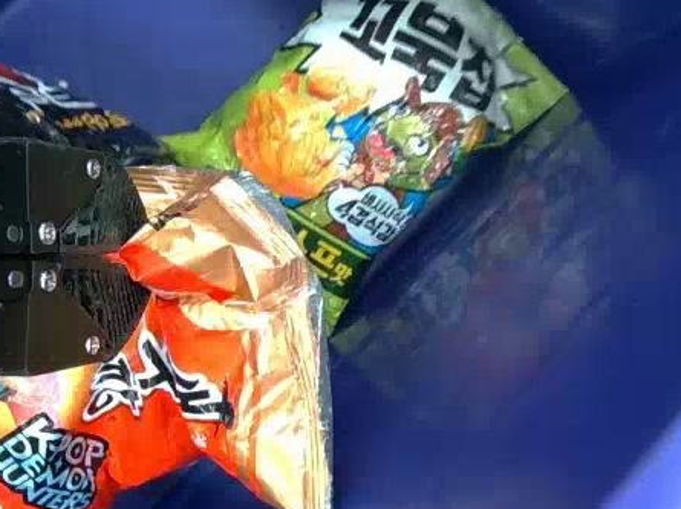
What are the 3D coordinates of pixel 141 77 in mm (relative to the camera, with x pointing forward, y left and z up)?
(394, 129, 116)

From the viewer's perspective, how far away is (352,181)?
35.2 cm

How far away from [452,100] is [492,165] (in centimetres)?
4.8

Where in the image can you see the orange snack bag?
(239, 367)

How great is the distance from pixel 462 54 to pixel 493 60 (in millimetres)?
21

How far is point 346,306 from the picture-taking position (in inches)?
14.46

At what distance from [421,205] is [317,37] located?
120mm

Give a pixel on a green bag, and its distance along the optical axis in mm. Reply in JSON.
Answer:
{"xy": [392, 119], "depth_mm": 356}

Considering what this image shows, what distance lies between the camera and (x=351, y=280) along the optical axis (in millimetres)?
357

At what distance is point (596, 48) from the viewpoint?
0.354m

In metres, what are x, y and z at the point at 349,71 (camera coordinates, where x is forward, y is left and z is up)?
(0.358, -0.006, 0.109)

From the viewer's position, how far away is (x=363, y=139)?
354 millimetres

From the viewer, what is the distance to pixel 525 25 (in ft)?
1.243

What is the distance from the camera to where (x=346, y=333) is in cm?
33.1

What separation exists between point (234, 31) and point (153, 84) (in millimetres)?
64

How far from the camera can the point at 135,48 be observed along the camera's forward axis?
39.4cm
